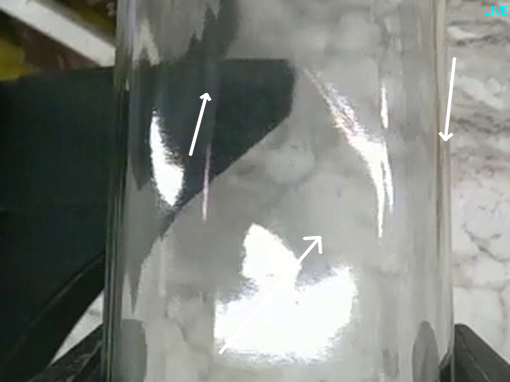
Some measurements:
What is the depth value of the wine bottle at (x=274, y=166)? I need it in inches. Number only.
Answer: 5.1
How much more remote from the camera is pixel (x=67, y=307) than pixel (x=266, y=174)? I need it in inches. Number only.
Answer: 2.0
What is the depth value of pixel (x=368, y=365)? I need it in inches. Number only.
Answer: 4.8
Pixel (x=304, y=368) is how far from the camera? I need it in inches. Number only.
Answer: 4.7
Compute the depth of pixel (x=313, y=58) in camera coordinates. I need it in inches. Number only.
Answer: 5.3
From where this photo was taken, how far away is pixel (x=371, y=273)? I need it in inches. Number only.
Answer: 4.9
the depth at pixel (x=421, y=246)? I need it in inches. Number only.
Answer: 5.1
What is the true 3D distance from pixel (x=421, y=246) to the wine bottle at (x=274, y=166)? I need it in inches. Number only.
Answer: 1.1
